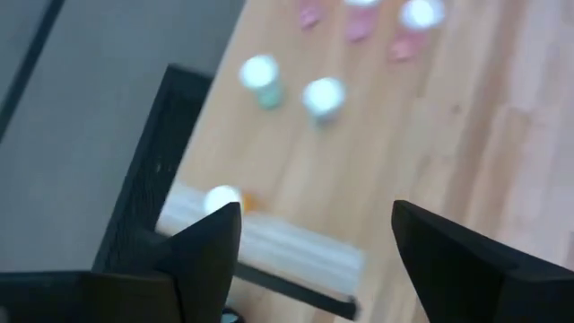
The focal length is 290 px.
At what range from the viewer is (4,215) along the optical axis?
1277 mm

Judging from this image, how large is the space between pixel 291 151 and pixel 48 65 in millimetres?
1639

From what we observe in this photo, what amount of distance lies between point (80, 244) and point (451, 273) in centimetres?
152.1

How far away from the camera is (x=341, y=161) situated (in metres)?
0.28

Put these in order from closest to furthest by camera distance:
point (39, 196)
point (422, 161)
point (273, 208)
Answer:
1. point (273, 208)
2. point (422, 161)
3. point (39, 196)

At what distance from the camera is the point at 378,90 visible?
0.934ft

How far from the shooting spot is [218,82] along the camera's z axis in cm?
29.6

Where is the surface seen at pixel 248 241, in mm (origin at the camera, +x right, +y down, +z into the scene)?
(-38, 72, 271)

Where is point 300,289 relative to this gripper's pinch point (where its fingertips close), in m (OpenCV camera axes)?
(-0.002, 0.084, 0.128)

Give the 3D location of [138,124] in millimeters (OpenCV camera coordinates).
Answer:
(-671, -177, 1280)

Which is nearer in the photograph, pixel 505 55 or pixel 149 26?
pixel 505 55

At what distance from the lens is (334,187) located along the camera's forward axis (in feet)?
0.90

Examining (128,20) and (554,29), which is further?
(128,20)

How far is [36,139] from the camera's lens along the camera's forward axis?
4.312ft

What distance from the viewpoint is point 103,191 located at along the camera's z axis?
125.2 cm

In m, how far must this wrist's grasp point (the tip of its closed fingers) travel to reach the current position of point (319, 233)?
0.17

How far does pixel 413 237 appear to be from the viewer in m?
0.09

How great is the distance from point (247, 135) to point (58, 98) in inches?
58.90

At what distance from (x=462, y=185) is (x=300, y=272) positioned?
284mm

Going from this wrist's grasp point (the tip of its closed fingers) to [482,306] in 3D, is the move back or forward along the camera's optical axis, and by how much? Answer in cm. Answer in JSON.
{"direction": "back", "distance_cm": 4.6}

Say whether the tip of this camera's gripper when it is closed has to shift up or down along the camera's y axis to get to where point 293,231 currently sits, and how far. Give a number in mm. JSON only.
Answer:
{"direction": "down", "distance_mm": 43}

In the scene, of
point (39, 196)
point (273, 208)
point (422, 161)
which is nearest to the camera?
point (273, 208)

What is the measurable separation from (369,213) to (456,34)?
346mm

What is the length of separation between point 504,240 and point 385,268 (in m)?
0.17

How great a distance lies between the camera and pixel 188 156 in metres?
0.29

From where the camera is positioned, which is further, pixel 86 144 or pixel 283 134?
pixel 86 144

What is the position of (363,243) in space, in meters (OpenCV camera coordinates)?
(0.067, 0.073, 0.266)
